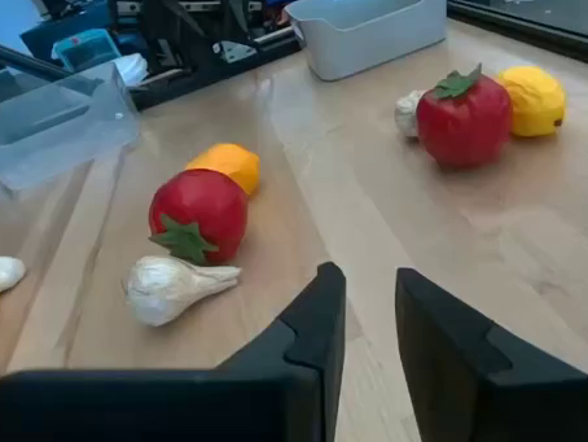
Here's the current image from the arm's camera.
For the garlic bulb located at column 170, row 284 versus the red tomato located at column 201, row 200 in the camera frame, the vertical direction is down.
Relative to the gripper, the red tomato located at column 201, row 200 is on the left.
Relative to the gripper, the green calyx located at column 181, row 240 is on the left.
